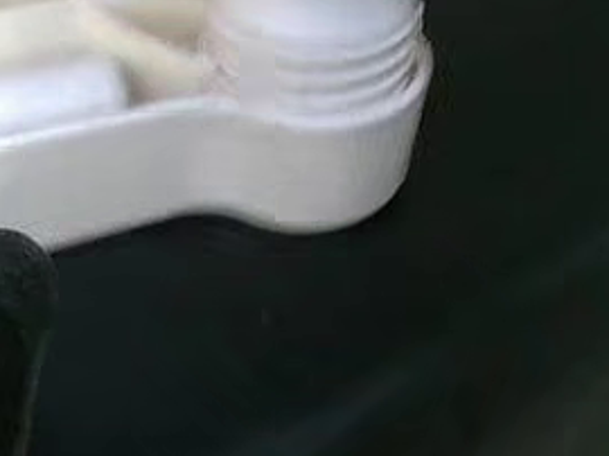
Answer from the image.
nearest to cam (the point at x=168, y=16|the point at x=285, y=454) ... The point at x=285, y=454.
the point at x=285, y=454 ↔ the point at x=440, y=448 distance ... 3.8 cm.
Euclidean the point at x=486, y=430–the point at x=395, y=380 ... 2.7 cm.
